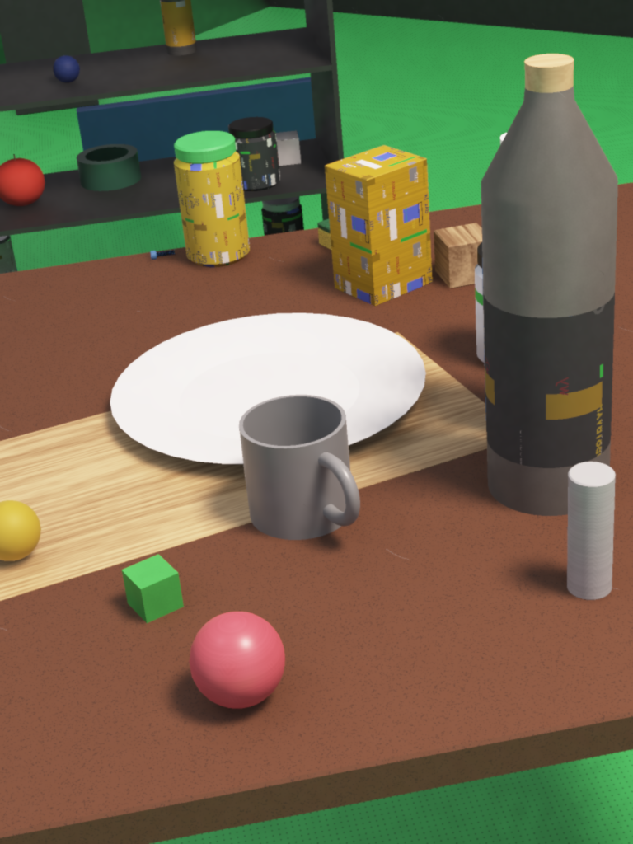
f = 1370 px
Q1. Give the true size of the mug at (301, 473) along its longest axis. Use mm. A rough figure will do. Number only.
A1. 106

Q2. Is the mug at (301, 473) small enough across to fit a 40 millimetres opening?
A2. no

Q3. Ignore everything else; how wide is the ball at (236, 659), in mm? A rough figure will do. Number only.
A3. 56

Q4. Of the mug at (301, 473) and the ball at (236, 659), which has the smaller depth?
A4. ball

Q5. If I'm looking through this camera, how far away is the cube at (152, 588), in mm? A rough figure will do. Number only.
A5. 890

